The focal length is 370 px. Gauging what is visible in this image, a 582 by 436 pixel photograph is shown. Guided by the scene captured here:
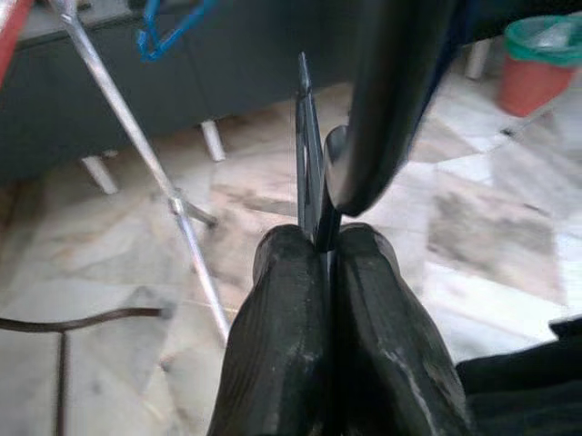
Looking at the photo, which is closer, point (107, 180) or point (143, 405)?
point (143, 405)

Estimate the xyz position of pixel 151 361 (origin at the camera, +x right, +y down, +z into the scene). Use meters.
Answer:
(-0.329, 0.328, 0.838)

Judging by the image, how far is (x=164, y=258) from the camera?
3.376 feet

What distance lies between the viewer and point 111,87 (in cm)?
54.2

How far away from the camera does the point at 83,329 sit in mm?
903

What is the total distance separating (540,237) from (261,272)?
1083 mm

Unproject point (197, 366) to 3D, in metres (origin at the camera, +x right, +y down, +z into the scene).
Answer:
(-0.218, 0.333, 0.821)

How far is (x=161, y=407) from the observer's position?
2.540ft

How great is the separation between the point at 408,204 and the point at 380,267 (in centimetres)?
104.7

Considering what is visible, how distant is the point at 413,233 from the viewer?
0.997 meters

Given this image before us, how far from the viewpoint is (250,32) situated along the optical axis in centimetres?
95.5

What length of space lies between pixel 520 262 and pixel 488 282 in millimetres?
104

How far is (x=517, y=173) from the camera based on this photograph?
110.6cm

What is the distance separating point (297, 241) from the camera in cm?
8.0

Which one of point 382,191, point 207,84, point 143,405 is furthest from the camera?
point 207,84

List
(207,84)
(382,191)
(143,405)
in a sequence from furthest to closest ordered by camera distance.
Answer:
(207,84)
(143,405)
(382,191)

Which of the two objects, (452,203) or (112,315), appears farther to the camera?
(452,203)

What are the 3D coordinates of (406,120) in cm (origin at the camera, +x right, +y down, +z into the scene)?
(1.6, -1.4, 5.4)

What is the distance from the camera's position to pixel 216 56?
967 mm

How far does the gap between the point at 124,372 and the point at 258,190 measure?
623 millimetres

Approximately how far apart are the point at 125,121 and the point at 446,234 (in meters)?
0.807

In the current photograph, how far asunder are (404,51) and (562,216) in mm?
1168

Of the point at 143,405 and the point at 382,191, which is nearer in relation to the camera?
the point at 382,191
